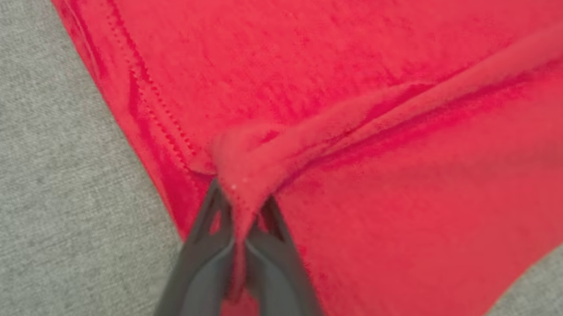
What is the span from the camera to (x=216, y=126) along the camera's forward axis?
0.415 ft

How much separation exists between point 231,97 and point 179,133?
0.071 feet

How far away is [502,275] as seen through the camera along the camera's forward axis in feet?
0.433

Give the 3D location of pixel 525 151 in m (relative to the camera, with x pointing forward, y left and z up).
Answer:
(0.142, -0.083, 0.002)

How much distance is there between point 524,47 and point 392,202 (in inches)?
3.08

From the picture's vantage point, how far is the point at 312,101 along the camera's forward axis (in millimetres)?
133

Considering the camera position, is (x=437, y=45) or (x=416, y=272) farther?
(x=437, y=45)

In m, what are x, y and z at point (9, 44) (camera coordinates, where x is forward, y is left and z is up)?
(0.123, 0.097, 0.041)

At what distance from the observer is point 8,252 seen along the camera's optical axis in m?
0.106

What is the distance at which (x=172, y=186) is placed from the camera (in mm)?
117

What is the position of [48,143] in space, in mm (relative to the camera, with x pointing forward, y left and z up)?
(116, 77, 5)

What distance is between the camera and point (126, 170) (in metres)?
0.118

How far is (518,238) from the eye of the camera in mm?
136

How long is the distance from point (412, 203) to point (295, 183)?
0.040 meters

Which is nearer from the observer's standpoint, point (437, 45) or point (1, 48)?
point (1, 48)

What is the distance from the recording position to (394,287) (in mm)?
125

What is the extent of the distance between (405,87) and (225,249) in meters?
0.093

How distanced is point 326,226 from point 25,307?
9.7cm

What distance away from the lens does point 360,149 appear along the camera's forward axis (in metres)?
0.132

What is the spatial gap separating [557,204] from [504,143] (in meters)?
0.028
